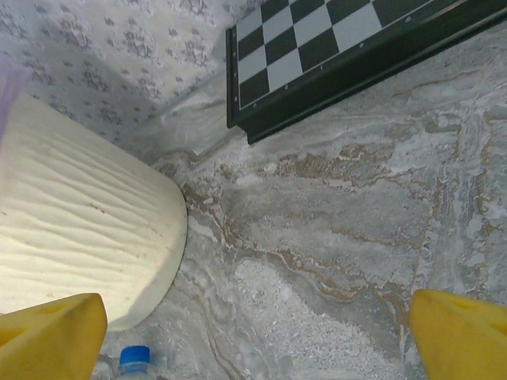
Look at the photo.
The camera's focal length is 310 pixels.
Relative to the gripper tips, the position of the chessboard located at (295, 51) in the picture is higher.
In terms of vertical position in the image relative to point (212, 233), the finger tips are further down.
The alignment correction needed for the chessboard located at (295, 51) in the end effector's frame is 4.3 centimetres to the right and 6.6 centimetres up.
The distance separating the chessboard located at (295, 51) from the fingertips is 30.2 centimetres.
